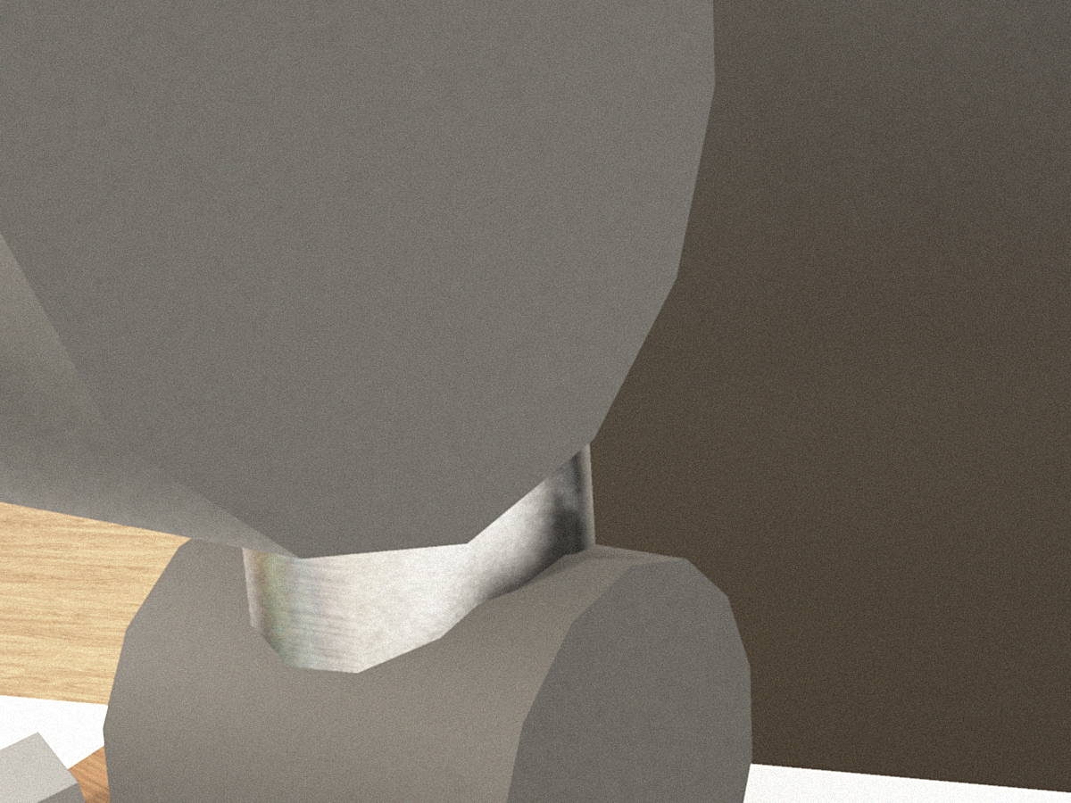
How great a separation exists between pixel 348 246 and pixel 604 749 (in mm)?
233

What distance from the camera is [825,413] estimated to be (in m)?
0.894

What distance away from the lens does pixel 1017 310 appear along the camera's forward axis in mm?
828

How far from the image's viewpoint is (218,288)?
0.136 m

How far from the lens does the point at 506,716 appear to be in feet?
1.107

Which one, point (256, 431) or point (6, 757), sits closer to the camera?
point (256, 431)

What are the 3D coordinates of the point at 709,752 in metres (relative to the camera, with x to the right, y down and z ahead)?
(0.042, 0.085, 0.402)

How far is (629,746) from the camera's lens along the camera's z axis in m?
0.370

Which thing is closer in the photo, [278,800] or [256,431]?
[256,431]

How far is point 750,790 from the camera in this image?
0.570 metres

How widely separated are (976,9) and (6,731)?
54.1 cm

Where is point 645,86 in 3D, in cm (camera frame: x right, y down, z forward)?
(1.3, -3.6, 18.8)

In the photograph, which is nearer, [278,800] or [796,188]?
[278,800]

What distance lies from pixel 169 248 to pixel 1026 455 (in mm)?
784

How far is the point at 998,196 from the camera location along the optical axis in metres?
0.807

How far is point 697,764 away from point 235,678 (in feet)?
0.367

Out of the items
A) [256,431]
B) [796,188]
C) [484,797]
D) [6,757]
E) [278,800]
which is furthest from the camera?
[796,188]

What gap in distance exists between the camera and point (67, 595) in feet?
7.077

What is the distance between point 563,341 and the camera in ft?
0.585

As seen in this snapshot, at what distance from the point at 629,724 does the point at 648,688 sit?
1.0cm

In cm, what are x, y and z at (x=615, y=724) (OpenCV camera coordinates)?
(1.8, 7.1, 36.4)

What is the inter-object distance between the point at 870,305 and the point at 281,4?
74.4 centimetres

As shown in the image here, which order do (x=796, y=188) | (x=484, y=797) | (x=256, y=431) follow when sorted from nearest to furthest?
1. (x=256, y=431)
2. (x=484, y=797)
3. (x=796, y=188)
